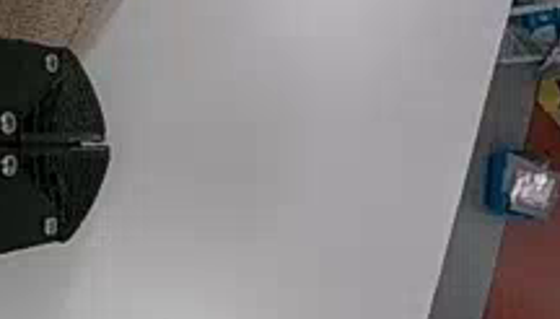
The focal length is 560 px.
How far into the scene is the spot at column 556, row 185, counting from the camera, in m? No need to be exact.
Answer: It's roughly 1.90 m from the lens.
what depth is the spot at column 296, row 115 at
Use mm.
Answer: It's about 293 mm away.
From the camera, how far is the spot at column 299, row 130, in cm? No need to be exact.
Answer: It's about 29 cm away.
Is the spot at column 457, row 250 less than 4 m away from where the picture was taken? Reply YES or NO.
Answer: YES
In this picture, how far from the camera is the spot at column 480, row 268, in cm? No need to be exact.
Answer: Roughly 195 cm from the viewpoint.
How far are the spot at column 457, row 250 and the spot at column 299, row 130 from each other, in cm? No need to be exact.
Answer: Straight line: 170 cm.
